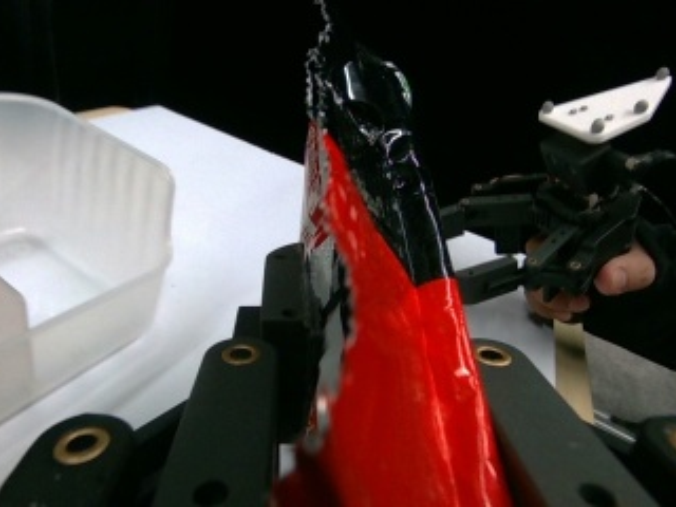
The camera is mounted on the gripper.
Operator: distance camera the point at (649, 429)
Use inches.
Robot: 2.5 inches
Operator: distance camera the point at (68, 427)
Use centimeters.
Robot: 6.0 centimeters
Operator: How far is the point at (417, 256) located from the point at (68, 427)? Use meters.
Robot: 0.055 meters
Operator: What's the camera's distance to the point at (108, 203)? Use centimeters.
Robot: 25.8 centimeters
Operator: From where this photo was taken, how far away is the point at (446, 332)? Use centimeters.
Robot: 6.5 centimeters
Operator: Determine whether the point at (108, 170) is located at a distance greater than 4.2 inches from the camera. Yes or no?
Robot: yes
